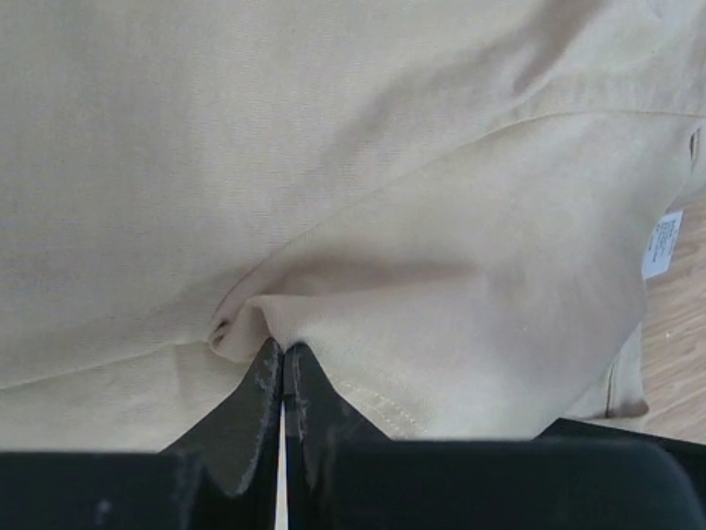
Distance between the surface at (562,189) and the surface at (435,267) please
Around 6.4 centimetres.

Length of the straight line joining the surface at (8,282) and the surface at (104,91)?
Around 5.1 centimetres.

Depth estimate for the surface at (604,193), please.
Around 24.6 centimetres.

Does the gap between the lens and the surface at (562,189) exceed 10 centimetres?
Yep.

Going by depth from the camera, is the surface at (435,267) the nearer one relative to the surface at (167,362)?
Nope.

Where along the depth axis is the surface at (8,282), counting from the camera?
Around 13.7 centimetres.

